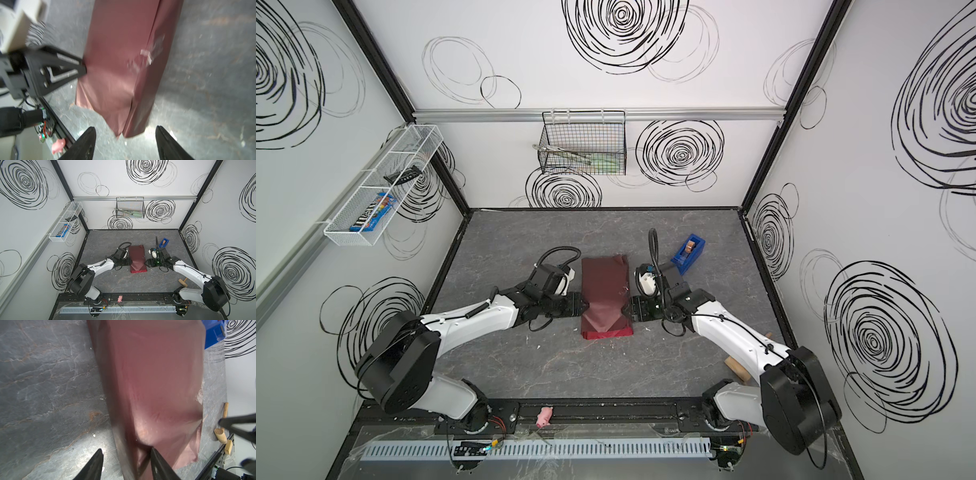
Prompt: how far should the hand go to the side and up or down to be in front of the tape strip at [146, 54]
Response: Right by 1.0 inches and up by 2.5 inches.

